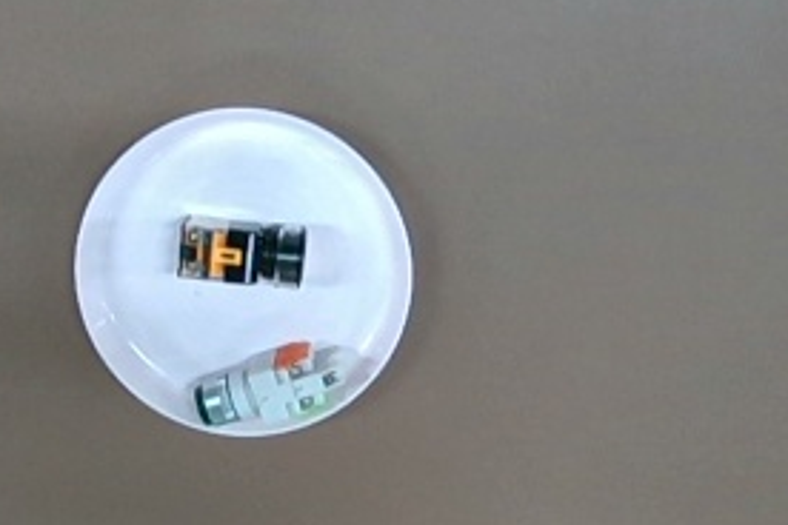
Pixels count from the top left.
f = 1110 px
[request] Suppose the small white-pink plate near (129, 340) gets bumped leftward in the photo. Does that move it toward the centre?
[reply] No.
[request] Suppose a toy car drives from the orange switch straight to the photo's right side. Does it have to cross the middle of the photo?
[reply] Yes.
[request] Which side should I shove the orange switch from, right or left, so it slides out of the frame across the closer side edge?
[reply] Right.
